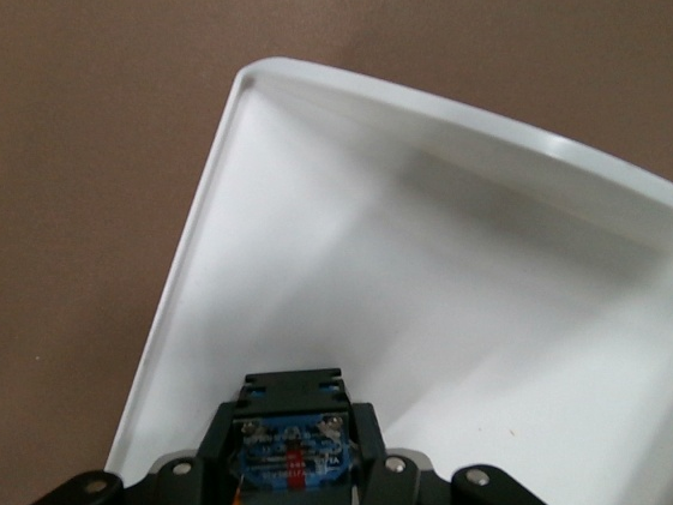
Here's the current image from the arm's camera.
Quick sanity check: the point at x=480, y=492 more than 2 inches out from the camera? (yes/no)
yes
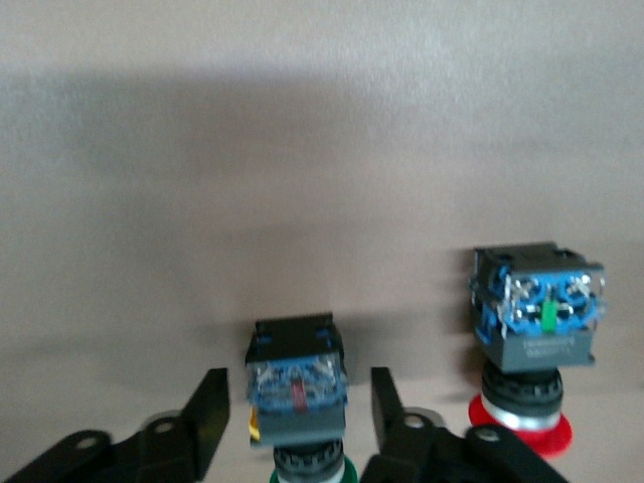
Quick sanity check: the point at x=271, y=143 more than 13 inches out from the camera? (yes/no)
no
